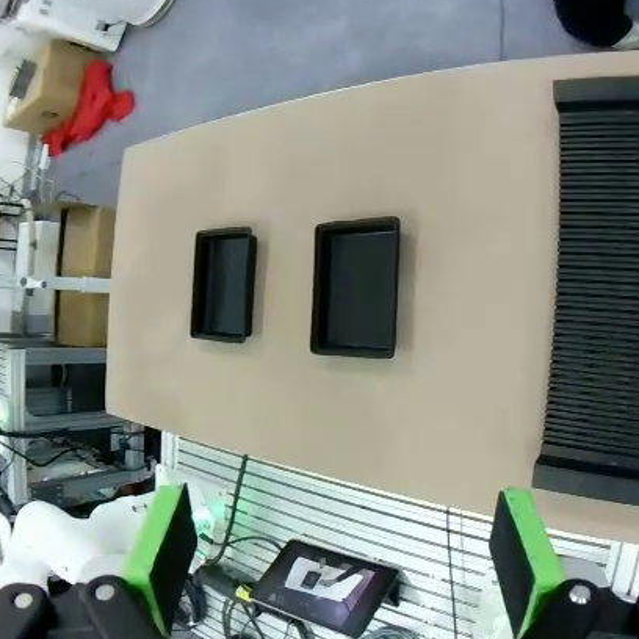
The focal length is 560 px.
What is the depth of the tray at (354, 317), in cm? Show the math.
Real size ~ 19.1 cm
Edge pixels: (352, 357), (358, 220)
Size in pixels = sqrt((358 - 352)**2 + (357 - 220)**2) = 137 px
Distance = focal length * real size / size in pixels = 560 * 19.1 / 137 = 78.1 cm
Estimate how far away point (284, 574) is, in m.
0.975
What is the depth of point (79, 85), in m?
2.750
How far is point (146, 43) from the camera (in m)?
2.578
